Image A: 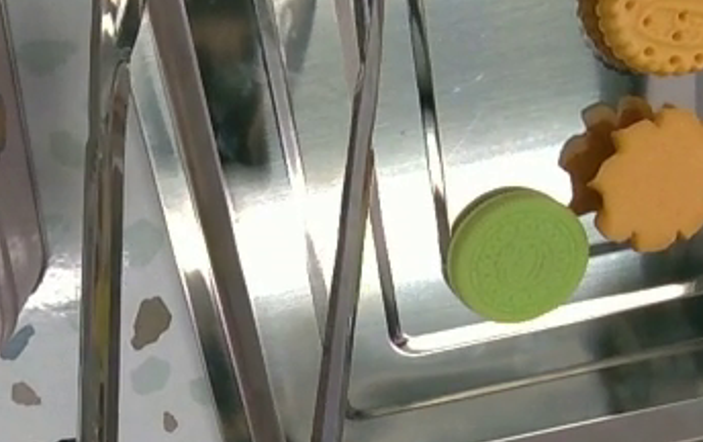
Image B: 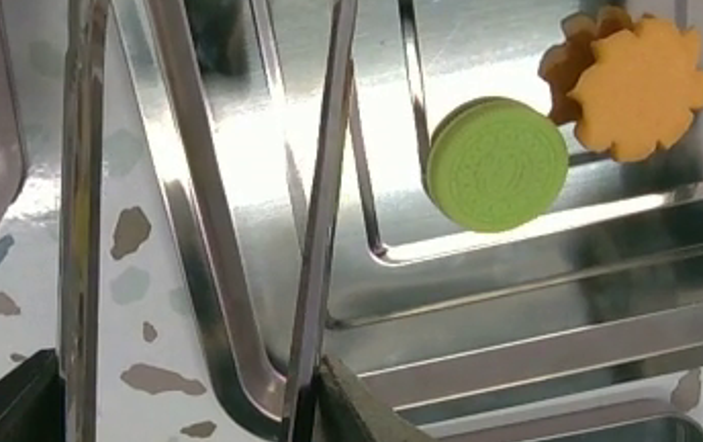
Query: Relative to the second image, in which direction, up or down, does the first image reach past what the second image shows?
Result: up
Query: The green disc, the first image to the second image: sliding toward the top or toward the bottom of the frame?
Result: toward the top
